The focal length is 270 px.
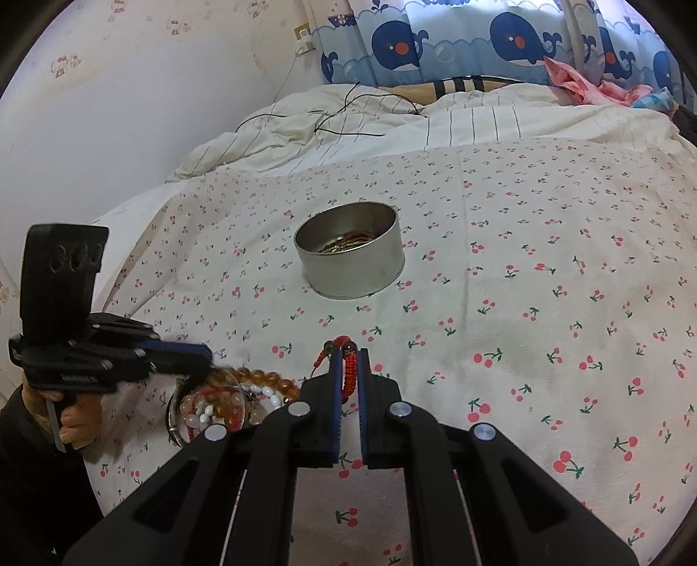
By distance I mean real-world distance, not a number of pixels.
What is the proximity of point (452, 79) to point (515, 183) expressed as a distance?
78.2 centimetres

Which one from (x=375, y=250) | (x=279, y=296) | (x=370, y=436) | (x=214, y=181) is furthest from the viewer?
(x=214, y=181)

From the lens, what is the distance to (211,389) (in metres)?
0.157

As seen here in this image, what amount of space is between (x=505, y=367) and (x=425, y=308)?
0.246ft

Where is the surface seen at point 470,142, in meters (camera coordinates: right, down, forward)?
(0.265, -0.332, 0.481)

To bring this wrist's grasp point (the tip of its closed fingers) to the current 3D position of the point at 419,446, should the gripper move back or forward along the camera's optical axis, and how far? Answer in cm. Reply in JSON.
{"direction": "back", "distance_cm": 6.7}

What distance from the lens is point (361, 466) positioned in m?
0.121

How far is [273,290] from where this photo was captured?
0.276m

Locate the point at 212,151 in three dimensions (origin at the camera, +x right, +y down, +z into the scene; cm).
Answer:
(-41.8, -42.8, 65.6)

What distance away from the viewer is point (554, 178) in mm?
262

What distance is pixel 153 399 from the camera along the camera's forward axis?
200mm

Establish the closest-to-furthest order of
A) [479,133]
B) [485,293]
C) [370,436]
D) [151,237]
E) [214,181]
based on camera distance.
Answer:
1. [370,436]
2. [485,293]
3. [151,237]
4. [479,133]
5. [214,181]

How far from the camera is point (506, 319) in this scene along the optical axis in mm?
159

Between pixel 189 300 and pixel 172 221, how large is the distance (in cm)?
21.7

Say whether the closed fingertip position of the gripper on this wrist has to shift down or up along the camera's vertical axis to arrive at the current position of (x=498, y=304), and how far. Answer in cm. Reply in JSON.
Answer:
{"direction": "up", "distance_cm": 2.8}

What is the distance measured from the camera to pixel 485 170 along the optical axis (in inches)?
13.05

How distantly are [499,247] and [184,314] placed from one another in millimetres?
379

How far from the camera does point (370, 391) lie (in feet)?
0.298

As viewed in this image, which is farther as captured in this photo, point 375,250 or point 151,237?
point 151,237

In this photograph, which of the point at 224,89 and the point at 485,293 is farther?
the point at 224,89

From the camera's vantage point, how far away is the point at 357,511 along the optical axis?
97 mm

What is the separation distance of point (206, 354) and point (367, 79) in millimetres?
1140

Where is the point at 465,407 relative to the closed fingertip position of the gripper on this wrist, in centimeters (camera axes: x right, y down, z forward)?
(6.4, 2.9, 0.3)

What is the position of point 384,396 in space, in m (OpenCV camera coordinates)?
(0.012, 0.036, 0.089)

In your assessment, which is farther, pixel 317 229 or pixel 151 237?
pixel 151 237

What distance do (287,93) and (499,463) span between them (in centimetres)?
132.2

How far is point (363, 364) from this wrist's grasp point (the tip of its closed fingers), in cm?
2.2
